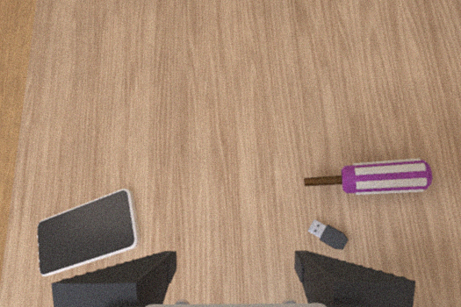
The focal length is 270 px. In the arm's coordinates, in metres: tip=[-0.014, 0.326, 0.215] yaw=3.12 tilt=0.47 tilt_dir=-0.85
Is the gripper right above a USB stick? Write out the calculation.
USB stick: at (328, 235)
Going straight down, the gripper lands at: (276, 246)
Error right in the image ~ 0.048 m
Error up in the image ~ 0.010 m
Image right, in the arm's axes = (cos(yaw), sin(yaw)) = (cos(3.12), sin(3.12)) = (-1.000, 0.022)
Image up, in the arm's axes = (-sin(yaw), cos(yaw)) = (-0.022, -1.000)
Move = error right * image right + error up * image up = 0.048 * (-1.000, 0.022) + 0.010 * (-0.022, -1.000) = (-0.048, -0.009) m
Goal = tip + move = (-0.014, 0.326) + (-0.048, -0.009) = (-0.062, 0.317) m
Length of the move = sqrt((-0.048)**2 + (-0.009)**2) = 0.049 m
Lined up (within 0.02 m)? 0.049 >= 0.02, so no
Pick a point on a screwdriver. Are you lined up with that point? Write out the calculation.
Screwdriver: at (379, 177)
Going straight down, the gripper lands at: (276, 246)
Error right in the image ~ 0.090 m
Error up in the image ~ 0.056 m
Image right, in the arm's axes = (cos(yaw), sin(yaw)) = (cos(3.12), sin(3.12)) = (-1.000, 0.022)
Image up, in the arm's axes = (-sin(yaw), cos(yaw)) = (-0.022, -1.000)
Move = error right * image right + error up * image up = 0.090 * (-1.000, 0.022) + 0.056 * (-0.022, -1.000) = (-0.091, -0.054) m
Goal = tip + move = (-0.014, 0.326) + (-0.091, -0.054) = (-0.105, 0.272) m
Length of the move = sqrt((-0.091)**2 + (-0.054)**2) = 0.106 m
Lined up (within 0.02 m)? 0.106 >= 0.02, so no
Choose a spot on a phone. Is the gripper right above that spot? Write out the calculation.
Phone: at (88, 232)
Going straight down, the gripper lands at: (276, 246)
Error right in the image ~ -0.219 m
Error up in the image ~ 0.011 m
Image right, in the arm's axes = (cos(yaw), sin(yaw)) = (cos(3.12), sin(3.12)) = (-1.000, 0.022)
Image up, in the arm's axes = (-sin(yaw), cos(yaw)) = (-0.022, -1.000)
Move = error right * image right + error up * image up = -0.219 * (-1.000, 0.022) + 0.011 * (-0.022, -1.000) = (0.219, -0.016) m
Goal = tip + move = (-0.014, 0.326) + (0.219, -0.016) = (0.205, 0.310) m
Length of the move = sqrt(0.219**2 + (-0.016)**2) = 0.220 m
Lined up (within 0.02 m)? 0.220 >= 0.02, so no
